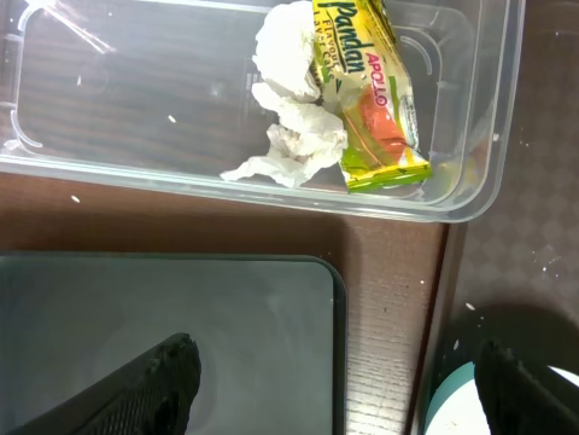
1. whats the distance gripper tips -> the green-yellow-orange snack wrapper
approx. 18.4 centimeters
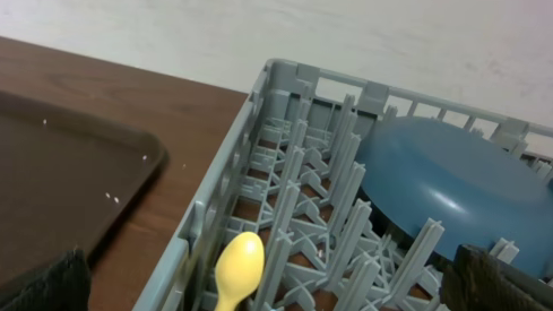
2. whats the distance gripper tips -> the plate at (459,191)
approx. 25.1 centimeters
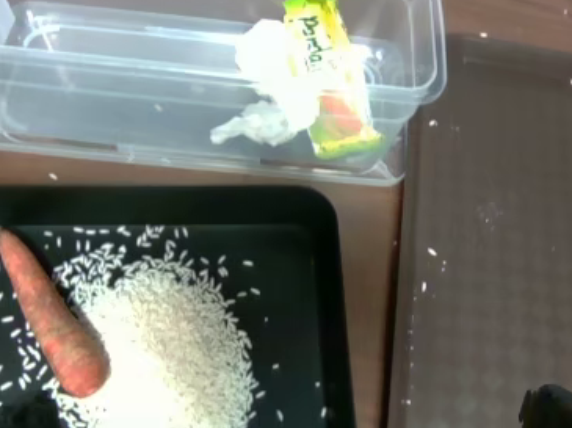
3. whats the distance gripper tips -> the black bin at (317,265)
approx. 25.5 centimeters
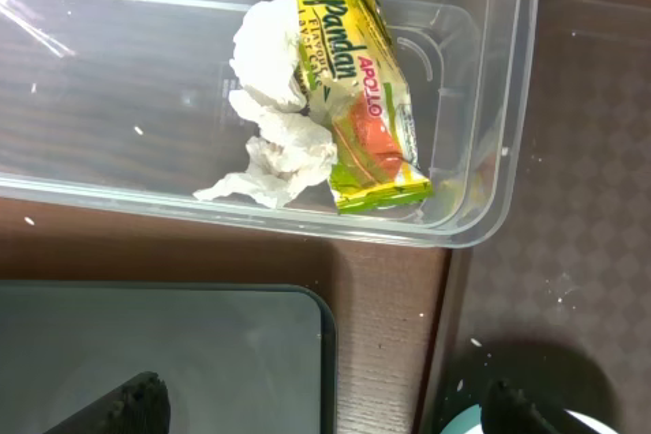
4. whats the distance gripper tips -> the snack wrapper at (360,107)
approx. 18.7 centimeters
